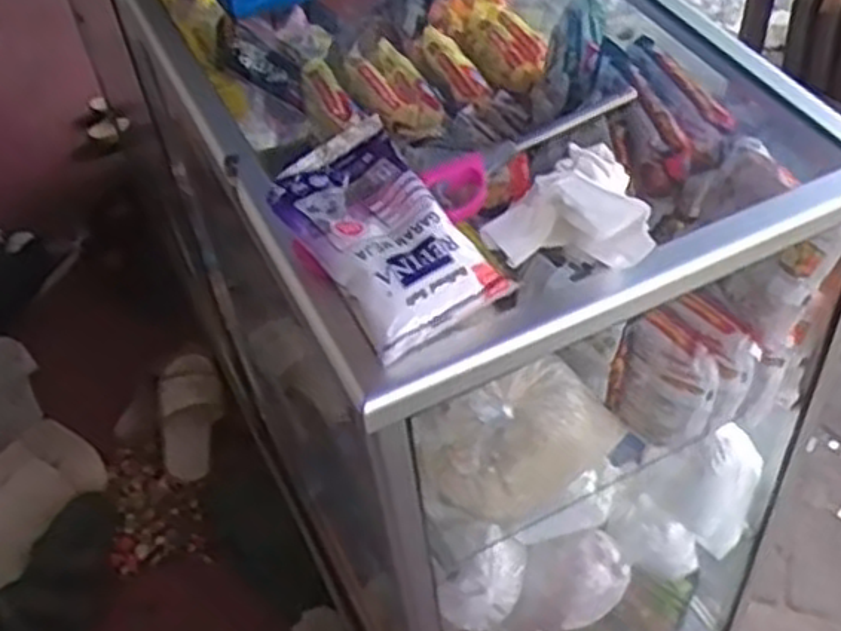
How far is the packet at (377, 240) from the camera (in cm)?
55.8
